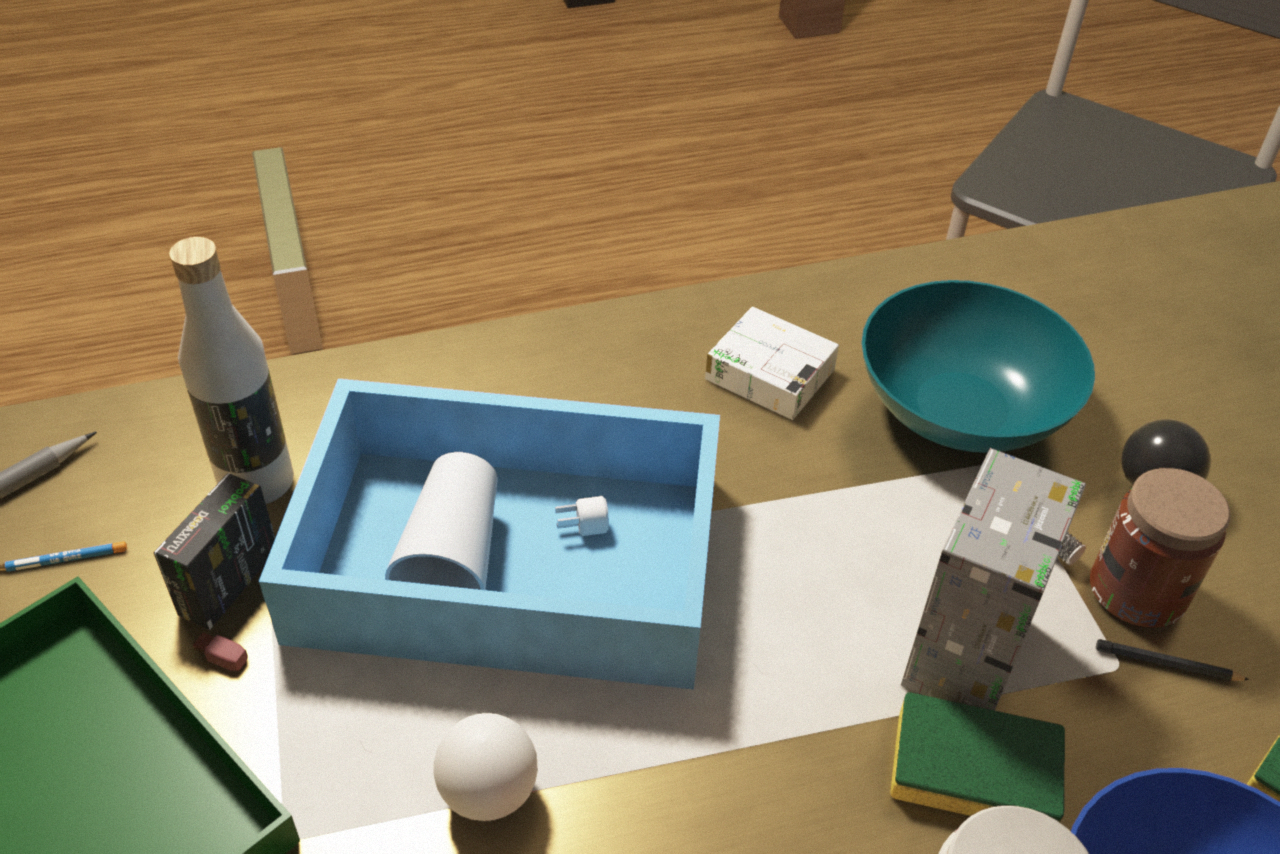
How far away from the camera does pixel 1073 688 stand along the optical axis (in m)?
0.928

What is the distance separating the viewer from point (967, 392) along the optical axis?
1132 mm

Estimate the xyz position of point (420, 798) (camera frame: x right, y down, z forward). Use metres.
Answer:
(-0.144, 0.244, 0.854)

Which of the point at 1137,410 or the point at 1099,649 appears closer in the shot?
the point at 1099,649

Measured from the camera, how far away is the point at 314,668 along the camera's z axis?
922 millimetres

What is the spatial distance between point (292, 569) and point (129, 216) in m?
2.130

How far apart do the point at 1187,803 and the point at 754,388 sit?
0.466 metres

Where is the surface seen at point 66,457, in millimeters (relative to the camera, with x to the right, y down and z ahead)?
(-462, 25, 1047)

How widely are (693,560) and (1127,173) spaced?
159.9 cm

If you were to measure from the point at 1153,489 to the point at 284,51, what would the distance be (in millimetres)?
2845

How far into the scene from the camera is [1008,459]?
869mm

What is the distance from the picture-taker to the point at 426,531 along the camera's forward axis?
3.015ft

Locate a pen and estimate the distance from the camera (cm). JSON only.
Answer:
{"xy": [63, 556], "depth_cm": 97.7}

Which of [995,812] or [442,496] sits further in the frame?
[442,496]

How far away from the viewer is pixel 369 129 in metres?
3.041

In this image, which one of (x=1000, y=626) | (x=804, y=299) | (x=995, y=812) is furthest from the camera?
(x=804, y=299)

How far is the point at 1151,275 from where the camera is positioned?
4.128 ft

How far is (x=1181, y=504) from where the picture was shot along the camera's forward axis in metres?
0.912

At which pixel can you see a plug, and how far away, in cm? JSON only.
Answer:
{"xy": [221, 651], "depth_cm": 91.4}
